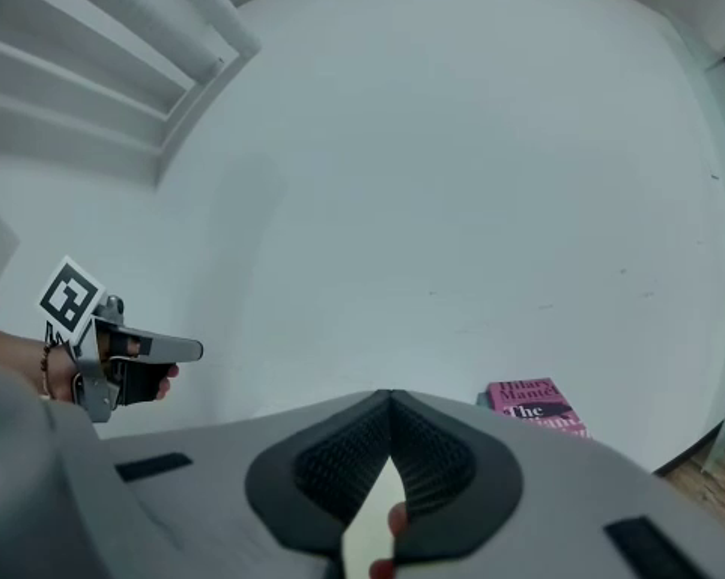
### What distance separates the book at column 536, row 400 from the camera, in centimetres? Roughly is fine. Digits only.
39

### Camera distance of the spot at pixel column 536, row 402, in centimetres? Roughly is fine. Digits only.
39

### Which one's nearer, the spot at pixel column 339, row 212 or the spot at pixel column 223, row 418?
spot at pixel column 339, row 212

### If you stretched a string from the spot at pixel column 339, row 212 straight to the book at column 536, row 400, how long would it be, in centimetres? Roughly is fine. Digits only.
65

### Checking: how far is the spot at pixel column 384, row 199 from my camera right now, in centimetres? Roughly is fine. Digits only.
53

